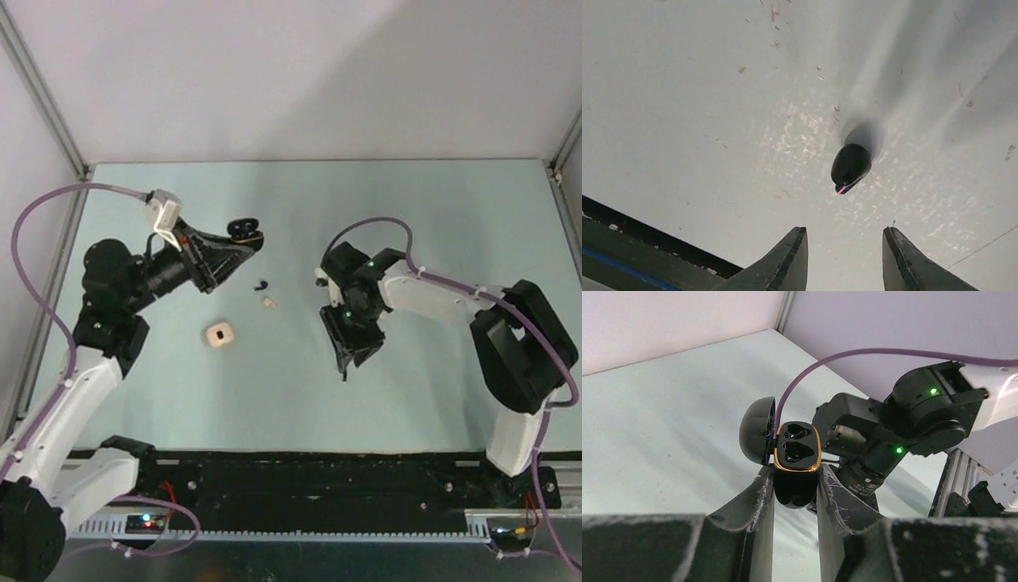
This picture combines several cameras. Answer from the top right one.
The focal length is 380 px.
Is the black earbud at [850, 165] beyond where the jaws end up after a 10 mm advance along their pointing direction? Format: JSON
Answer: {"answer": true}
